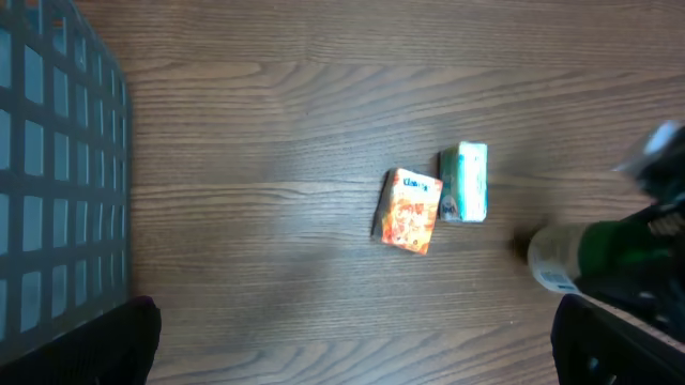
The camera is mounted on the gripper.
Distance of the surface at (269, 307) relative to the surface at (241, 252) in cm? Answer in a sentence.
The straight-line distance between the surface at (241, 252) and the surface at (269, 307) is 5.9 cm.
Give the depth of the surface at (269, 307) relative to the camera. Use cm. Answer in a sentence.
In camera coordinates, the surface at (269, 307) has a depth of 33.7 cm.
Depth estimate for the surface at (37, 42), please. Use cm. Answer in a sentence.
From the lens, the surface at (37, 42) is about 17.8 cm away.
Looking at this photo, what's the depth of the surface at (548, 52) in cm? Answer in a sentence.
Looking through the camera, the surface at (548, 52) is about 40.2 cm away.
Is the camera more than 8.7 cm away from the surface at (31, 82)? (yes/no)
yes
